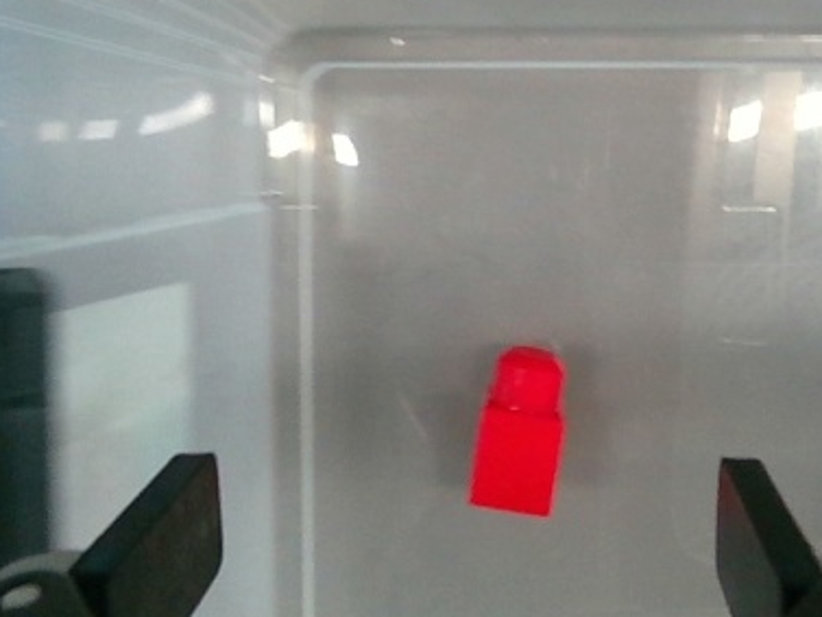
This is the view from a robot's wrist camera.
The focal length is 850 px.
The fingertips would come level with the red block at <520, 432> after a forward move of 14 cm.
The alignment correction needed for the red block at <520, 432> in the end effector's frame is 1 cm to the right and 4 cm down.
